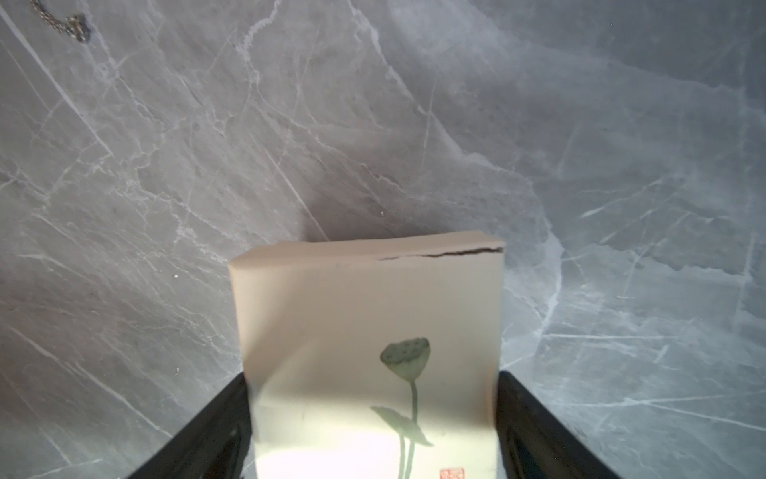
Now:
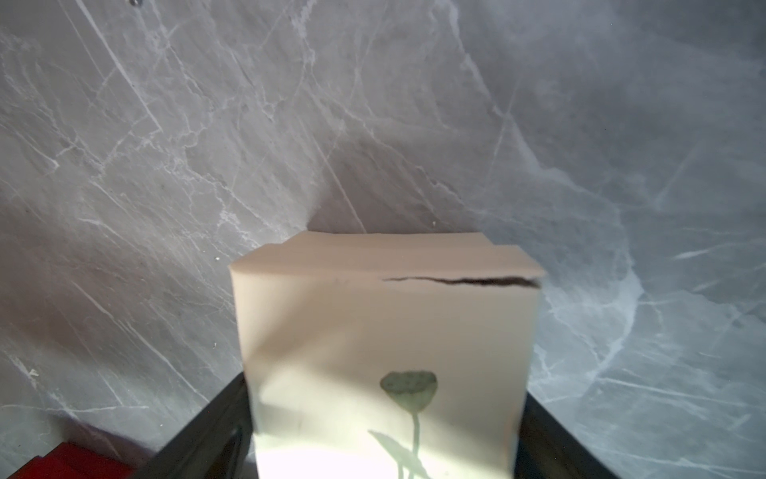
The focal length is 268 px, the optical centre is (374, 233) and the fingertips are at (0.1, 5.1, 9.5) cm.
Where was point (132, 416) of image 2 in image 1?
[83, 476]
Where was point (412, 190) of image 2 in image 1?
[359, 185]
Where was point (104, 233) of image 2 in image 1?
[49, 267]
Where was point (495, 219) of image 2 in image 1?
[433, 202]
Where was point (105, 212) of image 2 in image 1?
[50, 244]
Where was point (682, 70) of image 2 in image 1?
[554, 67]
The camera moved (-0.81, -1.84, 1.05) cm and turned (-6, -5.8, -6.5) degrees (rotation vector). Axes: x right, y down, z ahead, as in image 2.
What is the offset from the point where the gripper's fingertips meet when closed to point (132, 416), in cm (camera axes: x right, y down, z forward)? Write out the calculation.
Same point in image 1: (83, 476)
Lens distortion: small
Corrected for the turn = (83, 476) rotated by (6, 5.8, 6.5) degrees = (135, 383)
Parallax in y = 383 − 416 = -33 px
Pixels from centre = 383 − 233 = 150 px
Depth = (focal length × move down − pixels from centre × move ahead) ÷ parallax = (268 × (-1.84) − 150 × 1.05) ÷ (-33) = (-493.12 − 157.5) ÷ (-33) = -650.62 ÷ (-33) = 19.7 cm
Right of the camera ≈ -17.8 cm
Down from the camera ≈ 12.6 cm
Offset = (right, down, depth) − fingertips = (-17.8, 12.6, 19.7) − (0.1, 5.1, 9.5) = (-17.9, 7.5, 10.2) cm
Between the fingers? no
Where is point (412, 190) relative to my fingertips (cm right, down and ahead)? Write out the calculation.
Same point in image 1: (359, 185)
Lens distortion: small
Corrected for the turn = (359, 185) rotated by (6, 5.8, 6.5) degrees = (393, 155)
Parallax in y = 155 − 190 = -35 px
Pixels from centre = 155 − 233 = -78 px
Depth = (focal length × move down − pixels from centre × move ahead) ÷ parallax = (268 × (-1.84) − (-78) × 1.05) ÷ (-35) = (-493.12 − (-81.9)) ÷ (-35) = -411.22 ÷ (-35) = 11.7 cm
Right of the camera = (x − centre x) × depth ÷ focal length = (412 − 374) × 11.7 ÷ 268 = 1.7 cm
Down from the camera = (y − centre y) × depth ÷ focal length = (190 − 233) × 11.7 ÷ 268 = -1.9 cm
Offset = (right, down, depth) − fingertips = (1.7, -1.9, 11.7) − (0.1, 5.1, 9.5) = (1.6, -7.0, 2.2) cm
Between the fingers? no
